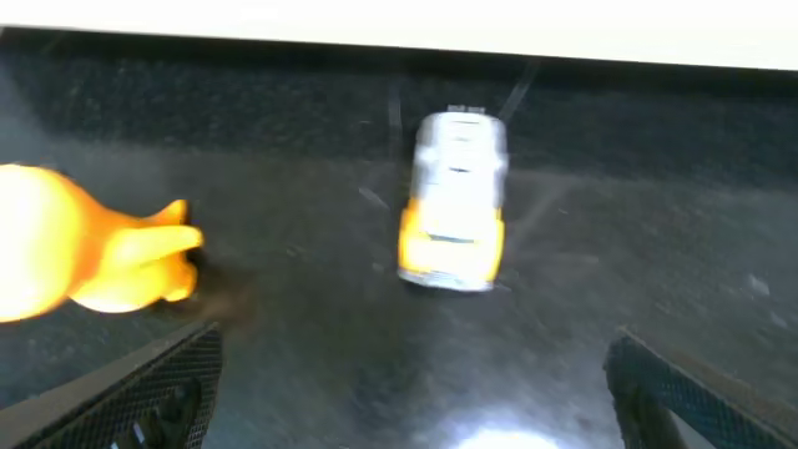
(1) Forward gap along the gripper's axis between gripper tips and the orange duck in meters? Use a full sentence.
Solution: The axial distance from the jaws to the orange duck is 0.087 m.
(2) Tell me how much farther the gripper must advance to line up with the truck. Measure in meters. Use a full sentence.
Solution: In the pointing direction, the distance still to close between the jaws and the truck is 0.146 m.
